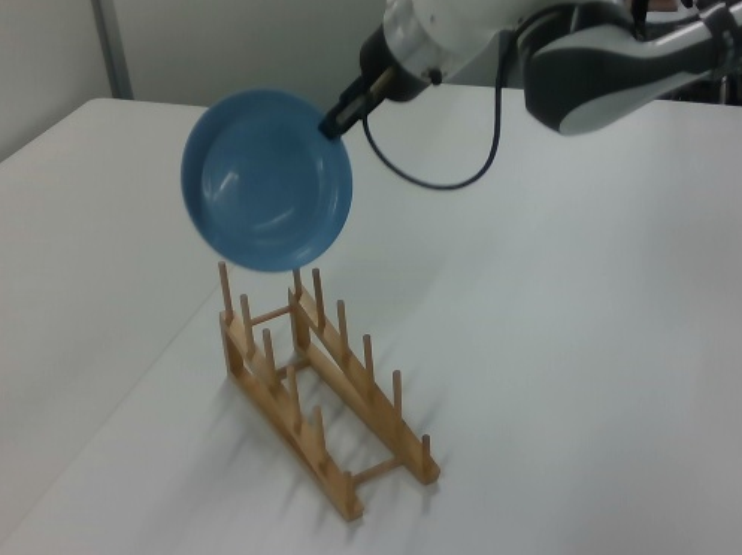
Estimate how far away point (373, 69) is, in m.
0.868
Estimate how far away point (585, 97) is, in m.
0.762
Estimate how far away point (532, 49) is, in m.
0.790
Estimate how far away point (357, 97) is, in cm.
90.1
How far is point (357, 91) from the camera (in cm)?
89.5
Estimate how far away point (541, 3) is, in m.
0.781
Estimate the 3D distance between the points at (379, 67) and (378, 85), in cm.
1.9
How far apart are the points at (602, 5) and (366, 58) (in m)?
0.222
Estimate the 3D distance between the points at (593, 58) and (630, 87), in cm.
4.0
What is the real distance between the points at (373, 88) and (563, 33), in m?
0.193
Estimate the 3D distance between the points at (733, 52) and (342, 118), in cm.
35.6
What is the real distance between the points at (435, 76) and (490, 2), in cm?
10.3
